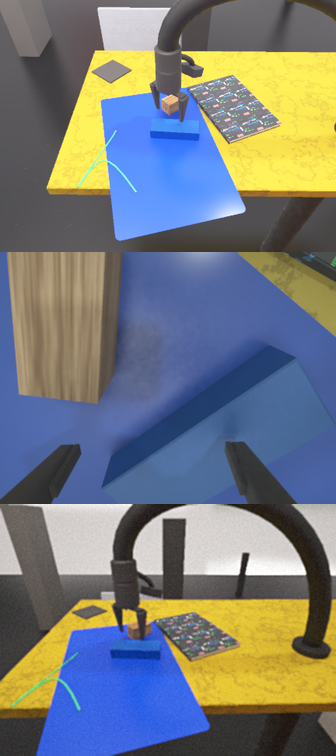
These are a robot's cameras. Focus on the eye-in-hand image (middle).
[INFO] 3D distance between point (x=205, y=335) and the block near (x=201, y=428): 5 cm.
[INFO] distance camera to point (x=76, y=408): 14 cm.
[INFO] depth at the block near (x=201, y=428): 12 cm.
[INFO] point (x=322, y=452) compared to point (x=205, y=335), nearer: Point (x=205, y=335).
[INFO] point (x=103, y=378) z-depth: 11 cm.
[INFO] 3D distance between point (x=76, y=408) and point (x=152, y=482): 7 cm.
